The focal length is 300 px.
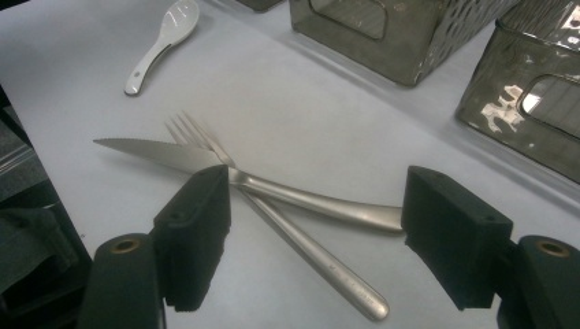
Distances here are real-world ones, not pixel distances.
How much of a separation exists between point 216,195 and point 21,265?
22.1cm

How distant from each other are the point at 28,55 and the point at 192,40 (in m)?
0.185

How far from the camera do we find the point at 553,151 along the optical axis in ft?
0.608

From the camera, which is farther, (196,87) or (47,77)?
(47,77)

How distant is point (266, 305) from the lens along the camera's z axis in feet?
0.541

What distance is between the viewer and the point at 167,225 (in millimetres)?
67

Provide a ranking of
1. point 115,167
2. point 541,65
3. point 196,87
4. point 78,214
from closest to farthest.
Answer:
point 541,65, point 78,214, point 115,167, point 196,87

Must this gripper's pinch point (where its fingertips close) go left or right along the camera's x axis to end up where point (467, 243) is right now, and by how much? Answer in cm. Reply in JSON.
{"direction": "right", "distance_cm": 3.4}

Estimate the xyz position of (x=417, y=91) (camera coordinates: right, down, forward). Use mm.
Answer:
(108, -62, 250)

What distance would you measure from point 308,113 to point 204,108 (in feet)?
0.298

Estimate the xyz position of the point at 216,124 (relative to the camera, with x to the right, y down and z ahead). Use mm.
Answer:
(-60, -33, 247)

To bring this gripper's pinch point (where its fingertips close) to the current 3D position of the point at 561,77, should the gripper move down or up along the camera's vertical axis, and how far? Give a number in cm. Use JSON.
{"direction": "up", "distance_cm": 5.3}

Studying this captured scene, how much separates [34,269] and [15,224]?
0.179 feet

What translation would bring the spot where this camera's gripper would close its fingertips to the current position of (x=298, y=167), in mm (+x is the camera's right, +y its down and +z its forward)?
(-2, -4, 103)

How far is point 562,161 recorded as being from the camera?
0.605 feet

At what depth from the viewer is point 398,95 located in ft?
0.817

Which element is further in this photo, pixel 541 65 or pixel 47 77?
pixel 47 77

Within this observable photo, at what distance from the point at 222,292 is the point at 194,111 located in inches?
6.07

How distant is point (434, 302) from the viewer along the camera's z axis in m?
0.159

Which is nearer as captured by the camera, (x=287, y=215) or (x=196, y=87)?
(x=287, y=215)

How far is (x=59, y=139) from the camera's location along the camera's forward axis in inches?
9.92

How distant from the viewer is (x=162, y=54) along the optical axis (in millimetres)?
307

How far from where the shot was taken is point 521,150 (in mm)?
200

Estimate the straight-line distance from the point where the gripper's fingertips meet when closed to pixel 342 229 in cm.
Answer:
8.5

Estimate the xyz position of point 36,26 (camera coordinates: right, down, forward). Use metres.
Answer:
(-0.309, -0.168, 0.362)

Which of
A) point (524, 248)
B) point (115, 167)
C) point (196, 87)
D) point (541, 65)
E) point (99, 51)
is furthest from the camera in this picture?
point (99, 51)

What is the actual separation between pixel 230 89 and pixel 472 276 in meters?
0.242
